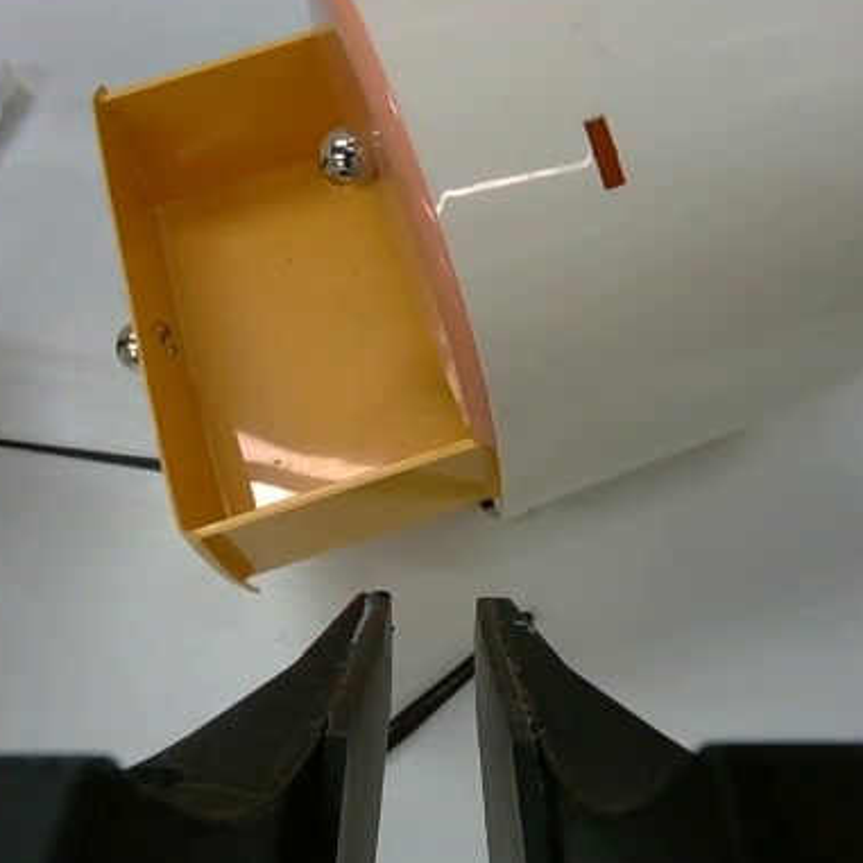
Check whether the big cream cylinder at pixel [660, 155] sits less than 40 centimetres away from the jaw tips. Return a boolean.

True

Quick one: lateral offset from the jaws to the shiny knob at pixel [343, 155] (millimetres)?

32 millimetres left

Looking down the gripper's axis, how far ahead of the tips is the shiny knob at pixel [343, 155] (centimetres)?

Around 21.0 centimetres

